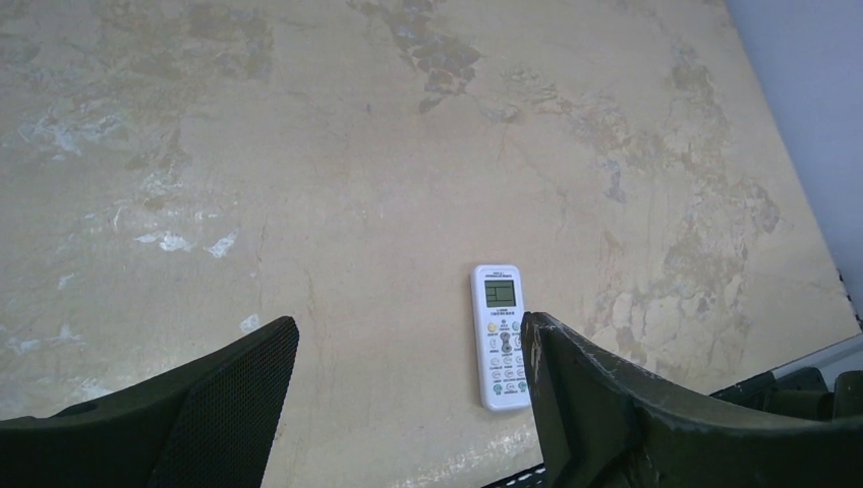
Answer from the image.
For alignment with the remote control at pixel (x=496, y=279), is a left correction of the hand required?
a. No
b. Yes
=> a
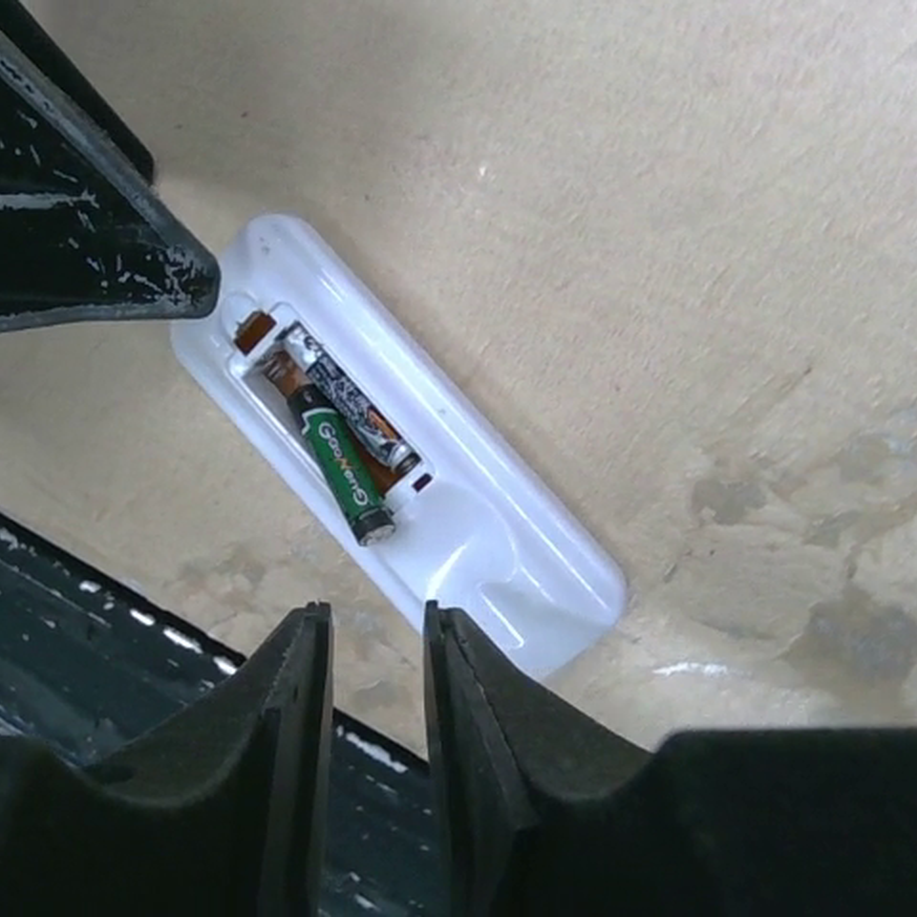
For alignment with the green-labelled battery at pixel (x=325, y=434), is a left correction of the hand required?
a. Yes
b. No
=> a
